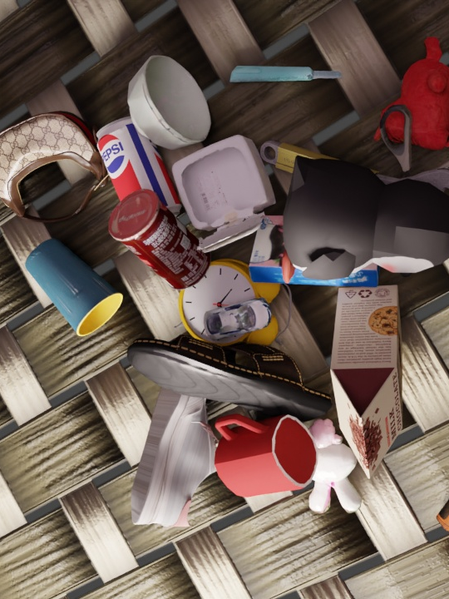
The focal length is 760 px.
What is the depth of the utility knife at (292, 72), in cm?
94.8
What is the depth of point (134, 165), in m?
0.943
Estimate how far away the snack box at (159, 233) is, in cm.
92.8
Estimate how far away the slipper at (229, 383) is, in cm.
92.0
